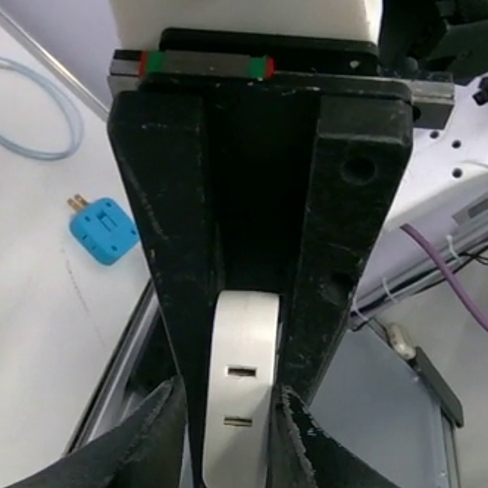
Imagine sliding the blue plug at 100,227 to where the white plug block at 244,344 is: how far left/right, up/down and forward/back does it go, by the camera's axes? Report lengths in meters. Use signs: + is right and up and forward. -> +0.140, -0.099, -0.395
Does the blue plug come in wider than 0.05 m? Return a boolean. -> True
